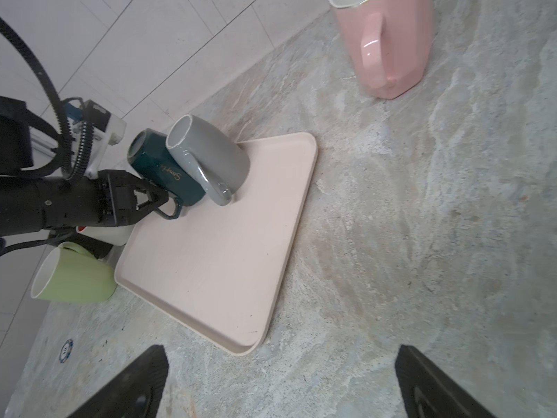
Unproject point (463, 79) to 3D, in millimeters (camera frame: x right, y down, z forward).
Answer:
(190, -123, 249)

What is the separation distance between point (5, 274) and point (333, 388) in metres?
0.871

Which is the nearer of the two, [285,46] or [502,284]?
[502,284]

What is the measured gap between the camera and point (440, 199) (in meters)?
0.211

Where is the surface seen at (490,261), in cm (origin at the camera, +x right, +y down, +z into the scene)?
(16.0, 3.7, 17.4)

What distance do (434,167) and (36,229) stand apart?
16.31 inches

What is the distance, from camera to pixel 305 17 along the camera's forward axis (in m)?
0.490

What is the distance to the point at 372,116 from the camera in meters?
0.292

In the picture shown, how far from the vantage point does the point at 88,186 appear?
0.291m

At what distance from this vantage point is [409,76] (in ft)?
0.843

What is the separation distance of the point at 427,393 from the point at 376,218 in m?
0.180

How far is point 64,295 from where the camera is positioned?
0.391 m

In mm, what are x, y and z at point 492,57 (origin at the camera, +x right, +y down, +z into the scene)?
(212, -139, 243)

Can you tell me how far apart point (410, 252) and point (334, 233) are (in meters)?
0.074

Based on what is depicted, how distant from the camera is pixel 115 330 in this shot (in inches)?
15.73

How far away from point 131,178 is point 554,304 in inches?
16.90

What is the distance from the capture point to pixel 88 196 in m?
0.287

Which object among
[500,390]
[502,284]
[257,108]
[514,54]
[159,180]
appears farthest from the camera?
[257,108]

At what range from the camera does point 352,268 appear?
0.743ft

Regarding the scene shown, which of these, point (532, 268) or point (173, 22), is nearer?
point (532, 268)

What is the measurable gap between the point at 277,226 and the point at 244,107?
27.9cm

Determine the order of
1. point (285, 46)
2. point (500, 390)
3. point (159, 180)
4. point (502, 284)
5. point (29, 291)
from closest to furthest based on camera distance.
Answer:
point (500, 390), point (502, 284), point (159, 180), point (285, 46), point (29, 291)

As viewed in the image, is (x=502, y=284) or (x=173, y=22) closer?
(x=502, y=284)
